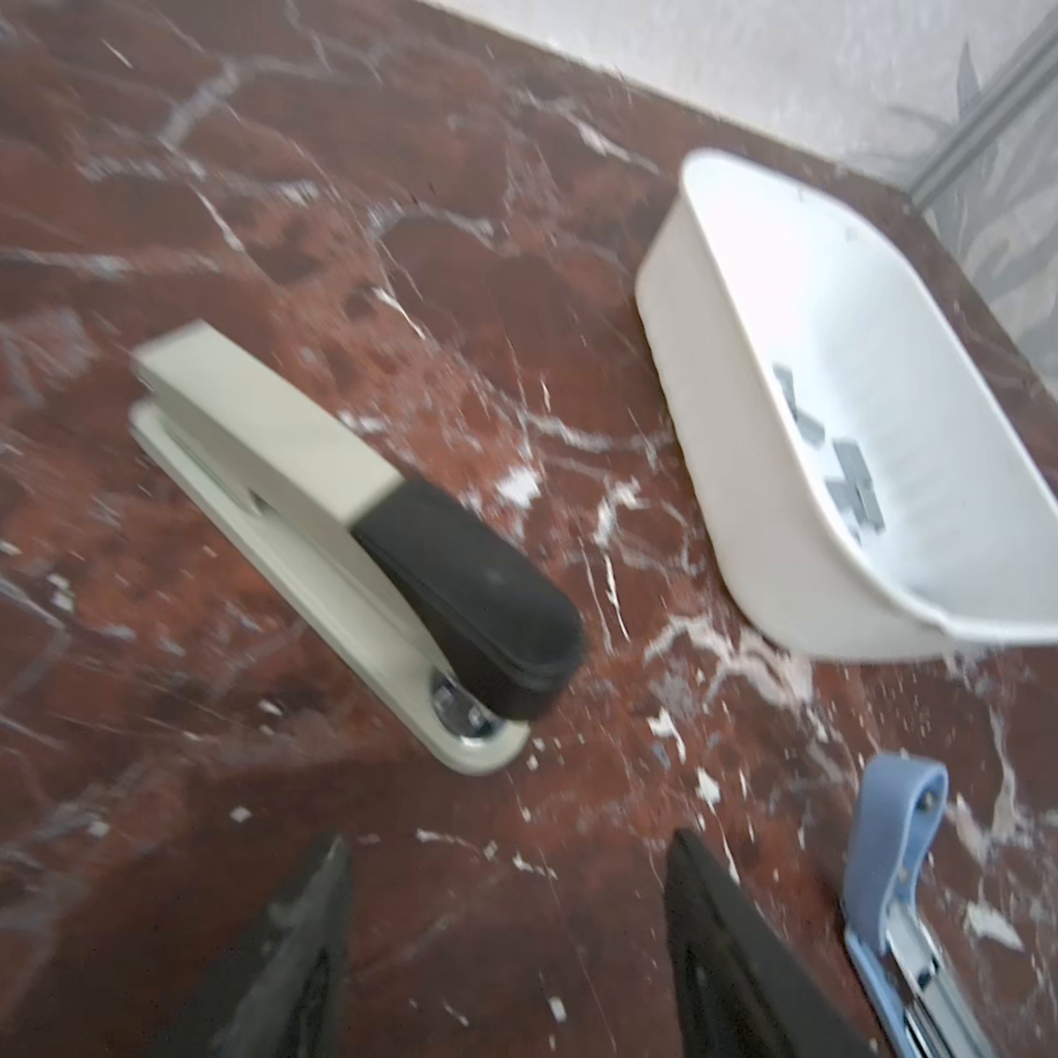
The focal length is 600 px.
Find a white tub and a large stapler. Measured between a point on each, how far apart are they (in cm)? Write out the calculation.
White tub: at (770, 280), depth ≈ 36.6 cm
Large stapler: at (423, 597), depth ≈ 14.1 cm
Gap across the image ≈ 24.1 cm
Depth gap = 36.6 − 14.1 = 22.5 cm
Distance = √(gap across the image² + depth gap²) = √(24.1² + 22.5²) = 33.0 cm
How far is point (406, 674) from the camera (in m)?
0.179
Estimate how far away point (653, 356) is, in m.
0.309
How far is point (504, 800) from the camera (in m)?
0.181
